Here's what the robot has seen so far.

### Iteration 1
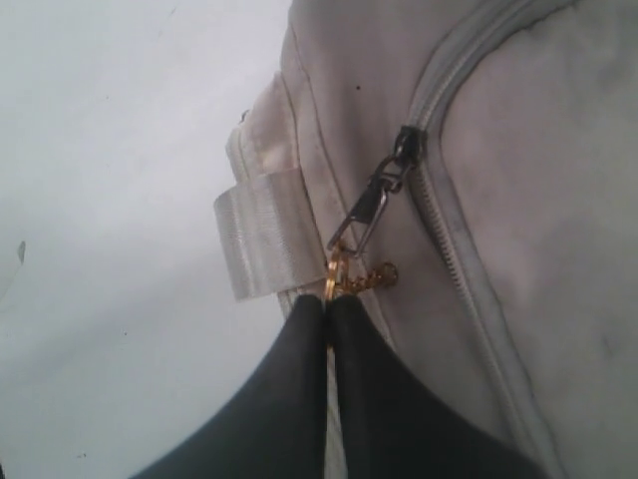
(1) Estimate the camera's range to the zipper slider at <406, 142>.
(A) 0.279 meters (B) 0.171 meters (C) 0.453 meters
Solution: B

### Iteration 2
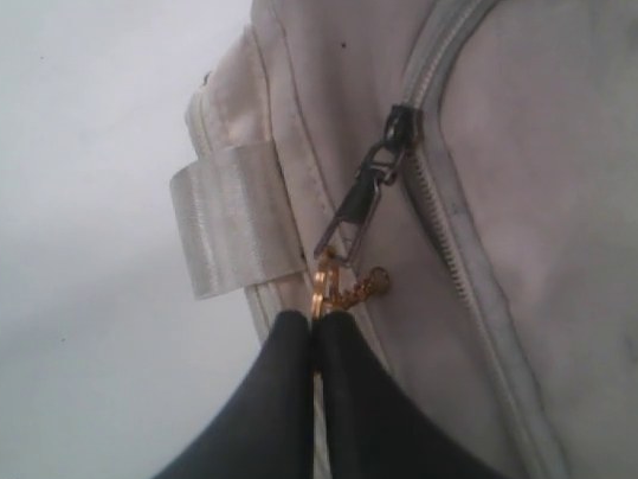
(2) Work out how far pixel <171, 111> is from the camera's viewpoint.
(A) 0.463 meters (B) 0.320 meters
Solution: B
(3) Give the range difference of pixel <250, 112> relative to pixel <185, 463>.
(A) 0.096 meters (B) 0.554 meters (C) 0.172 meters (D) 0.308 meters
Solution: A
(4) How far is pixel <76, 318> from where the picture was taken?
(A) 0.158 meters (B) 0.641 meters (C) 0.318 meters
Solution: C
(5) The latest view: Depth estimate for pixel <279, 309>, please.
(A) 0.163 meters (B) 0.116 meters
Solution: A
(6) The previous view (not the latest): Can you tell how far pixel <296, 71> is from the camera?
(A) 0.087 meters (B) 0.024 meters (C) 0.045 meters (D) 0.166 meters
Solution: D

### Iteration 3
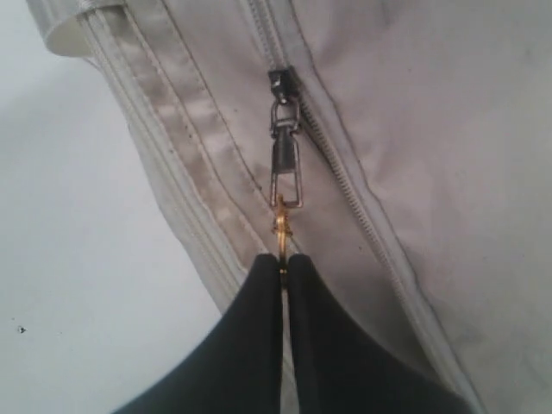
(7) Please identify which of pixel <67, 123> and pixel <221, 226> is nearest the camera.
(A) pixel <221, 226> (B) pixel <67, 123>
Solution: A
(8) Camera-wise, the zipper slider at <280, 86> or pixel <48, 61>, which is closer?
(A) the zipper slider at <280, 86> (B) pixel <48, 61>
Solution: A
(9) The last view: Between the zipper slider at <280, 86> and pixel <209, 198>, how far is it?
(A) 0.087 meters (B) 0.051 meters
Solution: B
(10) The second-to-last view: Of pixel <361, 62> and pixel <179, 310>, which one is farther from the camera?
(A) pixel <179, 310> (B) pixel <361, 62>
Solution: A
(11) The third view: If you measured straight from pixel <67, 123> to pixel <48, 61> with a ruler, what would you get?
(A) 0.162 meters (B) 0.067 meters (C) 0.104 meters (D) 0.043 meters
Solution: D
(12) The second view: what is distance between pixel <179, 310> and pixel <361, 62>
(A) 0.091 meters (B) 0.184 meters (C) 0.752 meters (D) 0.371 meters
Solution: B
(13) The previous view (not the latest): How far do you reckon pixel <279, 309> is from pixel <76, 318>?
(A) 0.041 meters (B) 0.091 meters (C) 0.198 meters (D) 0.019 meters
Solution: C
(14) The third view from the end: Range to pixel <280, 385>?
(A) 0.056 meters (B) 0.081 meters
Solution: B
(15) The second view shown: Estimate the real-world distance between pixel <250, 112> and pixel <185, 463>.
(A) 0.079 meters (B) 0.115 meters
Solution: B
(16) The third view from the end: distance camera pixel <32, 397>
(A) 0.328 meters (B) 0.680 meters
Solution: A
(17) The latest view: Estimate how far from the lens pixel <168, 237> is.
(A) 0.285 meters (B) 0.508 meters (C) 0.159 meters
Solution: A
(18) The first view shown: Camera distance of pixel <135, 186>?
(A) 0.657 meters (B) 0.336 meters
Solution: B
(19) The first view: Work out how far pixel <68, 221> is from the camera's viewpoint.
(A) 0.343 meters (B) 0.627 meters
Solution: A
